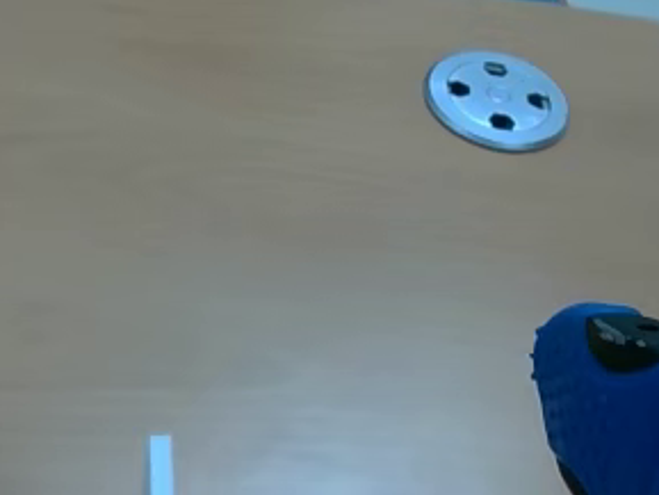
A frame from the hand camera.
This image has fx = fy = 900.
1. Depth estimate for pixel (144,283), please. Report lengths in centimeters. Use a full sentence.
The estimated depth of pixel (144,283) from the camera is 37.8 centimetres.
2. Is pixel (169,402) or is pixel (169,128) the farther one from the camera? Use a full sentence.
Comparing how far pixel (169,402) and pixel (169,128) are from the camera, the farther is pixel (169,128).
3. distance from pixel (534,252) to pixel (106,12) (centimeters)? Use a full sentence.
Between pixel (534,252) and pixel (106,12), the distance is 26.0 centimetres.
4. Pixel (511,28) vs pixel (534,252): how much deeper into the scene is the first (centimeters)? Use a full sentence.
The depth of pixel (511,28) minus the depth of pixel (534,252) comes out to 10.7 centimetres.
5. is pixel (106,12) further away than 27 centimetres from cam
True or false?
True.
